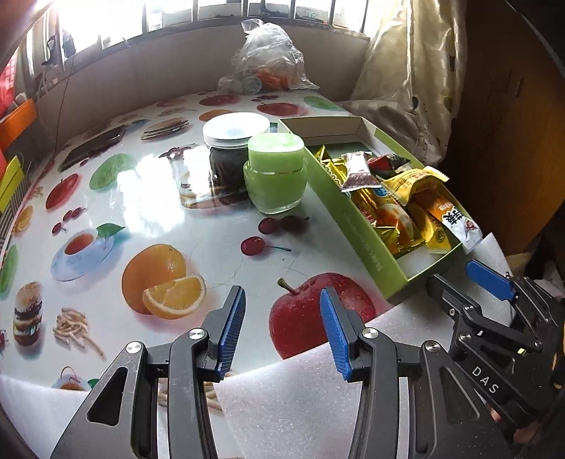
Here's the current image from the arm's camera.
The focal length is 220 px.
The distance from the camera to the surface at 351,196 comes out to 19 centimeters.
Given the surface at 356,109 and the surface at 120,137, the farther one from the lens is the surface at 356,109.
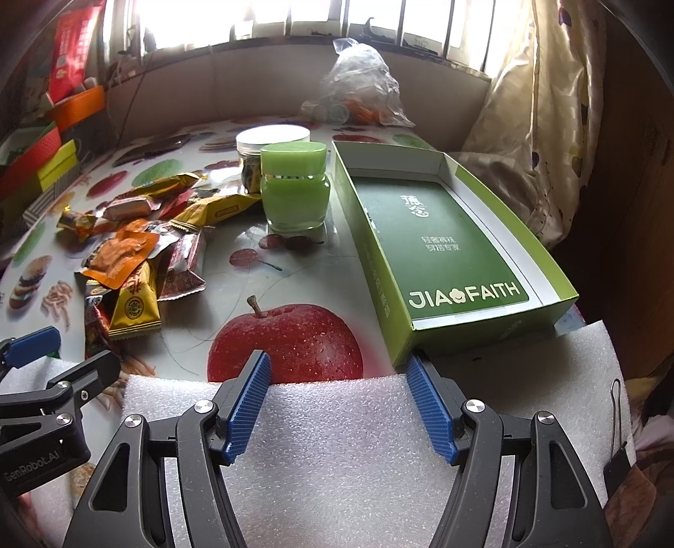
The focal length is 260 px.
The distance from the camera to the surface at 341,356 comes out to 13 centimeters.
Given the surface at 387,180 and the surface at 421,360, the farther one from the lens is the surface at 387,180.
